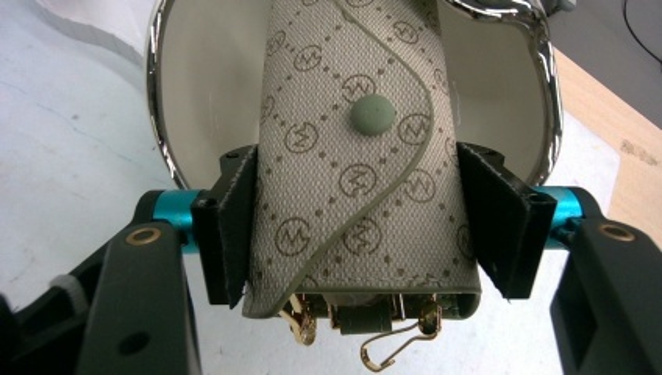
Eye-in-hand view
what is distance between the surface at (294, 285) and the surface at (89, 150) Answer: ~13.9 centimetres
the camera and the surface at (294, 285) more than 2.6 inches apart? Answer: yes
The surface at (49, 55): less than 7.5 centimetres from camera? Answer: no
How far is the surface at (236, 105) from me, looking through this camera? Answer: ~13.6 centimetres
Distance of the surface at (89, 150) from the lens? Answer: ~16.1 centimetres
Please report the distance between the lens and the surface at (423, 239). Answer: ~8.4 centimetres
